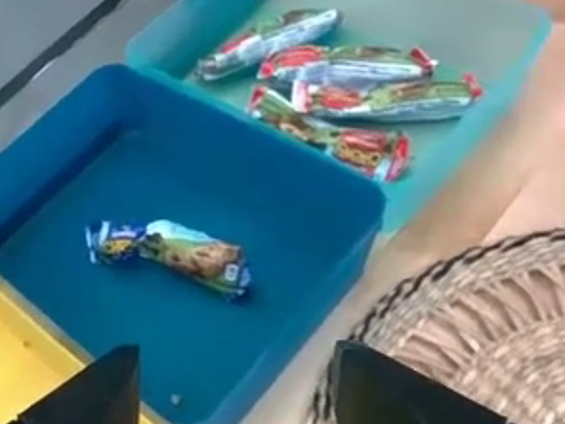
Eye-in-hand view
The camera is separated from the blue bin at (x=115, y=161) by 0.508 m.
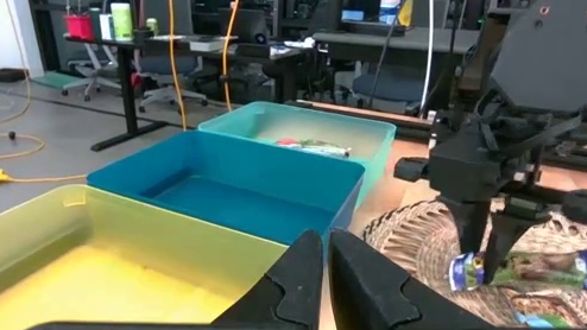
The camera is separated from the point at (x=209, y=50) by 2.083 m.
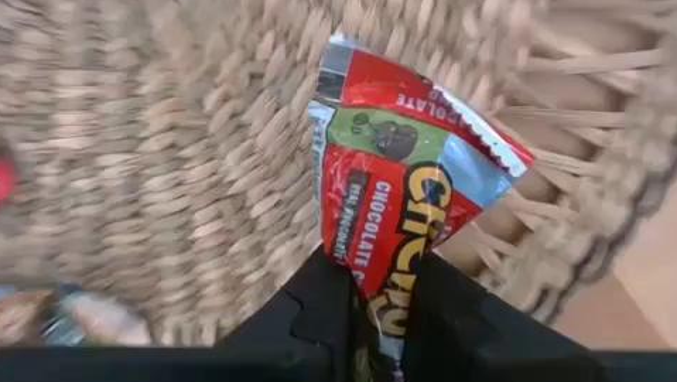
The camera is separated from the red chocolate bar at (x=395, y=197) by 0.082 m.
